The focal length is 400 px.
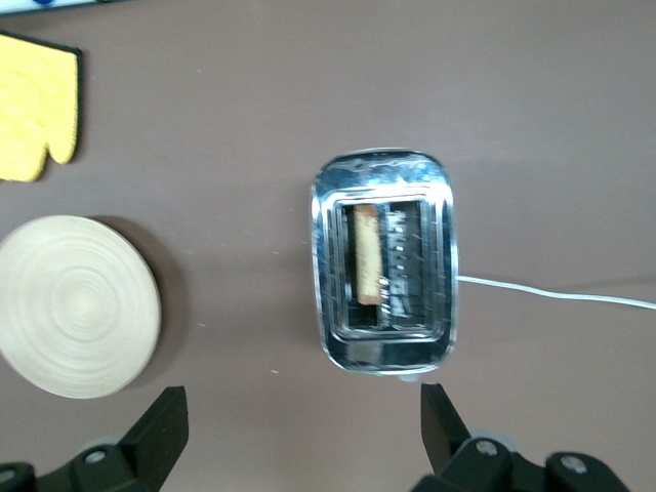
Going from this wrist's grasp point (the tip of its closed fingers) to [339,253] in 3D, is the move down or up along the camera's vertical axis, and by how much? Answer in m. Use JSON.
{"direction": "up", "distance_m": 0.053}

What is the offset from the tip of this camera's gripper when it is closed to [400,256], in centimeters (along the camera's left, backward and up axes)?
(-8.8, -27.7, 5.0)

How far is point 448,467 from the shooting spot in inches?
3.89

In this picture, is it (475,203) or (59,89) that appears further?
(59,89)

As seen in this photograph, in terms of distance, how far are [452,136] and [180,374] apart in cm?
58.2

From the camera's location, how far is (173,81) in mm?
620

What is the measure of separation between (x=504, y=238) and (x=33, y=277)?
2.515 feet

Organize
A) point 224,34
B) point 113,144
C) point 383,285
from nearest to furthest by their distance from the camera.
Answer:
point 383,285
point 224,34
point 113,144

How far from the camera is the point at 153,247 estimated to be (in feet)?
2.145

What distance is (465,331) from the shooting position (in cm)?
60.5

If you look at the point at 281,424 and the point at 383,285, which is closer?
the point at 383,285

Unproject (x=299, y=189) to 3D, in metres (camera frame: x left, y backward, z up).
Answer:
(0.047, -0.613, 0.090)

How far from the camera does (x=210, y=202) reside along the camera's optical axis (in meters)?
0.633

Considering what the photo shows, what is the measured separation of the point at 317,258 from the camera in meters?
0.441

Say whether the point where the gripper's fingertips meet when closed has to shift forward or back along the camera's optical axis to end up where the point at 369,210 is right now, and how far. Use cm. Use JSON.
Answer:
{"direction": "forward", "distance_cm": 26.5}

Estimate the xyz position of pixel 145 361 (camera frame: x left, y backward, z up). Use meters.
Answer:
(0.304, -0.646, -0.186)

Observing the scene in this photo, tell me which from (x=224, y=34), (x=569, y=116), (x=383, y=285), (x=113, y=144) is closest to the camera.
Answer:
(x=383, y=285)

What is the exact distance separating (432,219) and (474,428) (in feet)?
1.277

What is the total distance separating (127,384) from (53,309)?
0.180 m

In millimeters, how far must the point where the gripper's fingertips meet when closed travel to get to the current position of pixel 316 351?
484

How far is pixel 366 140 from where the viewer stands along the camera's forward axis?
0.594m

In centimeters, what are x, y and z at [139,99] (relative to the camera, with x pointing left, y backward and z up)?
(30.5, -62.9, 23.6)

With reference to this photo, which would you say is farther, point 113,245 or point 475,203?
point 113,245

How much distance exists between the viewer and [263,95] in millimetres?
606

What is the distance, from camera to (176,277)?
65.4 centimetres

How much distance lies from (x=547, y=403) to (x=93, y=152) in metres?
0.825

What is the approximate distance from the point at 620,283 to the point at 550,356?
0.145m
